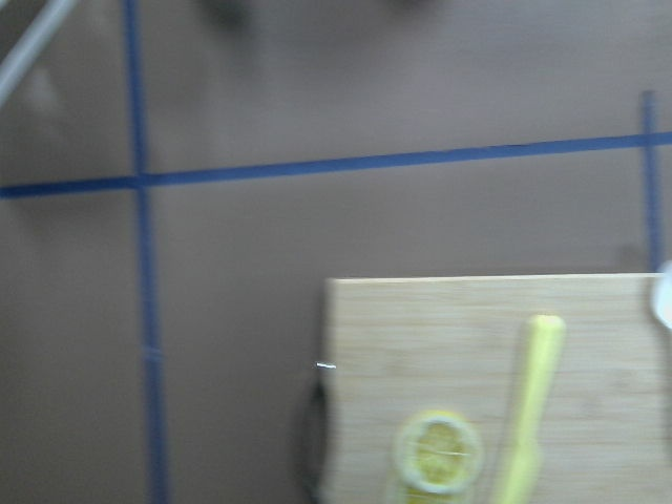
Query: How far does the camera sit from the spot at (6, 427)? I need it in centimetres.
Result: 35.3
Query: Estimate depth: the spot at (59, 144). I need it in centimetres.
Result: 35.7
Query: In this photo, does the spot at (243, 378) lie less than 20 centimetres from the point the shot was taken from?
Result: no
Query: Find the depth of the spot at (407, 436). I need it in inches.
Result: 12.5
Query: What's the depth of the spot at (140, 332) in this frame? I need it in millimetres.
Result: 352
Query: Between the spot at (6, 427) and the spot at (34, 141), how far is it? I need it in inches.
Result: 8.3
